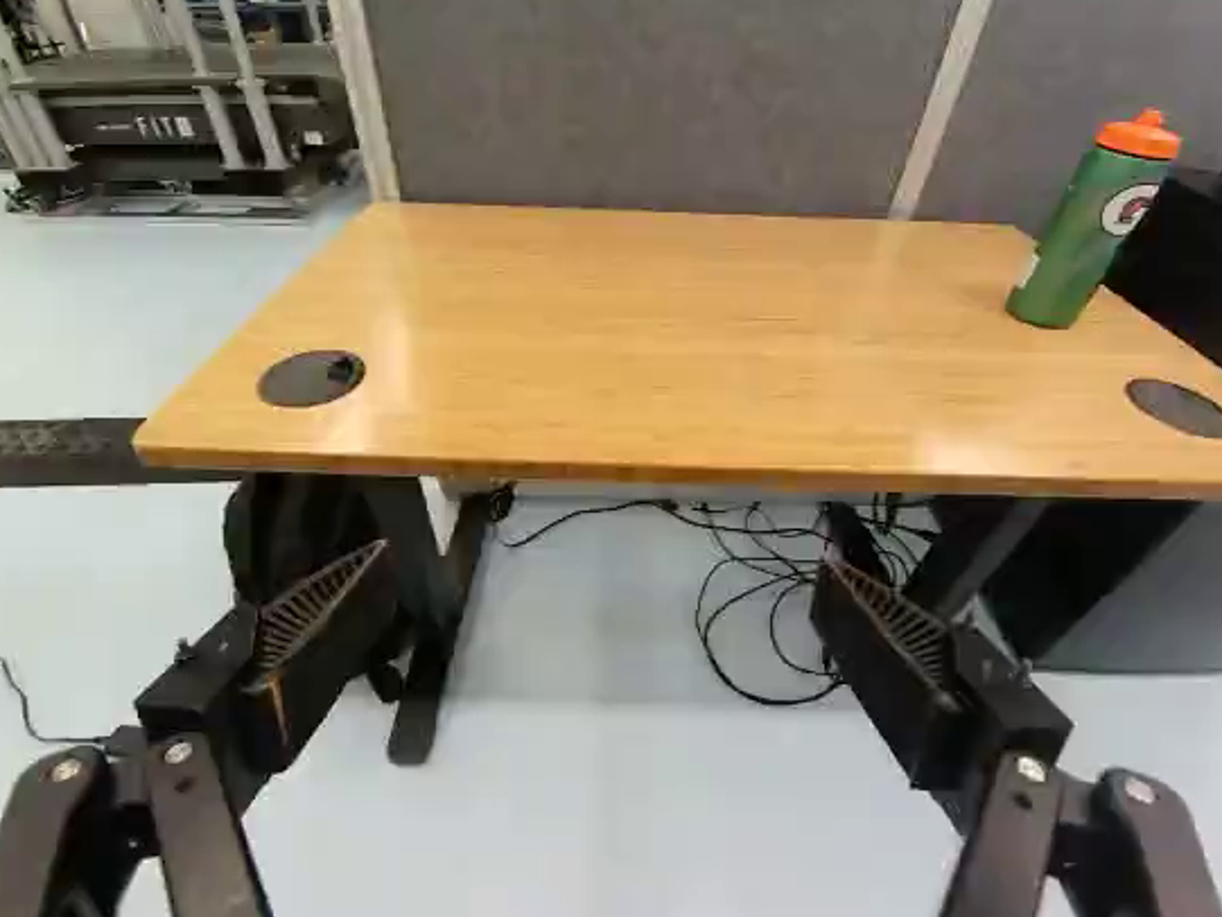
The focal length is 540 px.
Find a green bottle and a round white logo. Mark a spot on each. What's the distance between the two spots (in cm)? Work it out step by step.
Green bottle: at (1078, 242), depth ≈ 54.8 cm
Round white logo: at (1128, 211), depth ≈ 51.9 cm
Difference in the image plane ≈ 3.6 cm
Depth difference = 54.8 - 51.9 = 2.9 cm
Straight-line distance = √(difference in the image plane² + depth difference²) = √(3.6² + 2.9²) = 4.6 cm
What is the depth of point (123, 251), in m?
2.332
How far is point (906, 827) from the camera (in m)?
0.805
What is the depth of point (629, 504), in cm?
129.6
